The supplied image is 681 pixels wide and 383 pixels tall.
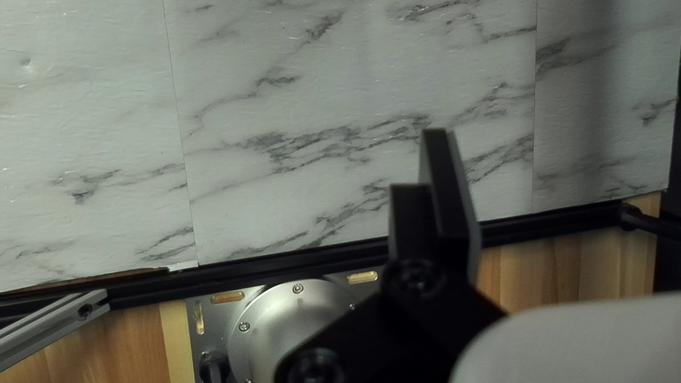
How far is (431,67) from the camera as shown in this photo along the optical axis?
556mm

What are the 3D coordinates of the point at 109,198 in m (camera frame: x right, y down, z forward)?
(-0.179, 0.005, 0.519)

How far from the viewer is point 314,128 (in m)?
0.55

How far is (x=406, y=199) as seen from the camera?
131 mm

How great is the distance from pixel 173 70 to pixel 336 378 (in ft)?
1.45

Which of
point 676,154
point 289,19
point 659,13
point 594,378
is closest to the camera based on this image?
point 594,378

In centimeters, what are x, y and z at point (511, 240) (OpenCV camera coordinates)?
(16.3, 4.6, 62.0)

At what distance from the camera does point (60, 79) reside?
19.00 inches

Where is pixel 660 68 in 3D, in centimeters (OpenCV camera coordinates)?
(30.9, -11.9, 61.8)

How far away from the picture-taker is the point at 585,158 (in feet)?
2.05

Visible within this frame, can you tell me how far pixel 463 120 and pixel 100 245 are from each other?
0.32 metres

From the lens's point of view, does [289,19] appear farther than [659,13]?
No

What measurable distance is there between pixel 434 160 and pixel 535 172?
51.6 cm

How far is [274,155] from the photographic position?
0.54 metres

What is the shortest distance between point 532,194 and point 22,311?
44.9cm

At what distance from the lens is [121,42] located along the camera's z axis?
0.48 metres

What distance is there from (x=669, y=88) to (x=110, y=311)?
55.2 centimetres

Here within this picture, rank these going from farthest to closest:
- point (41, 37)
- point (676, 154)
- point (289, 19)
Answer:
point (676, 154), point (289, 19), point (41, 37)

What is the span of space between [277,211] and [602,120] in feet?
1.05

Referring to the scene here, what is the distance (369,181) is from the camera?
0.57 metres

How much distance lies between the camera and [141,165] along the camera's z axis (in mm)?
517

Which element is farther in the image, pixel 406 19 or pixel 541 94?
pixel 541 94
